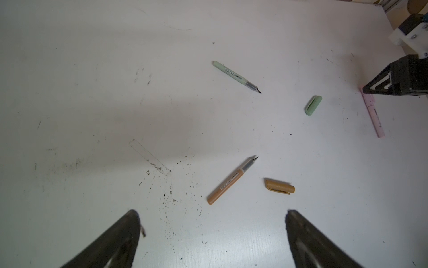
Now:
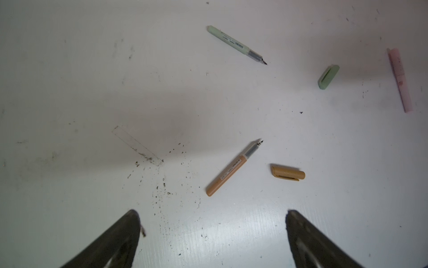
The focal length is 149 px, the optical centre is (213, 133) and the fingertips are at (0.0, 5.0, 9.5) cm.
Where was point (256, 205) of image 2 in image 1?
[252, 215]
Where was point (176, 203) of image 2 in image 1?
[180, 209]
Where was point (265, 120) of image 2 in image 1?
[259, 140]
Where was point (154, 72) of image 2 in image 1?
[167, 95]
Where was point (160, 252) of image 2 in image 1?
[163, 256]
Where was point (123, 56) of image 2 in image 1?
[143, 82]
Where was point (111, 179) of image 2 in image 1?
[125, 185]
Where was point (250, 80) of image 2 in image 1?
[247, 105]
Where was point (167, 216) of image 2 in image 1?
[172, 221]
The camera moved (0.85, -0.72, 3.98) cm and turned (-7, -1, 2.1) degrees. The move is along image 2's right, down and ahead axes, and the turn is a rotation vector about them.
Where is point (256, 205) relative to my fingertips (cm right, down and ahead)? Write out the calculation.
Match in image 1: (252, 215)
Lens distortion: small, but non-square pixels can throw off triangulation
Depth by eye: about 23.8 cm
Right of the camera: about 6.9 cm
Down from the camera: about 10.7 cm
From the fingertips = (right, down, depth) - fingertips = (6.9, 10.7, 23.8) - (0.0, 5.0, 9.5) = (6.9, 5.7, 14.3) cm
Between the fingers? no
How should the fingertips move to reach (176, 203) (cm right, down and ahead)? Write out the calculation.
Match in image 1: (180, 209)
Lens distortion: small
Without the rotation = (180, 209) rotated by (7, 1, -2.1) degrees = (187, 188)
Shift in y = 188 - 203 = -15 px
Pixels from centre = 188 - 133 = 55 px
Depth = (focal length * move down - pixels from centre * move ahead) / shift = (149 * (-0.72) - 55 * 3.98) / (-15) = (-107.28 - 218.9) / (-15) = -326.18 / (-15) = 21.7 cm
Right of the camera: about -5.5 cm
Down from the camera: about 9.5 cm
From the fingertips = (right, down, depth) - fingertips = (-5.5, 9.5, 21.7) - (0.0, 5.0, 9.5) = (-5.5, 4.5, 12.2) cm
Between the fingers? no
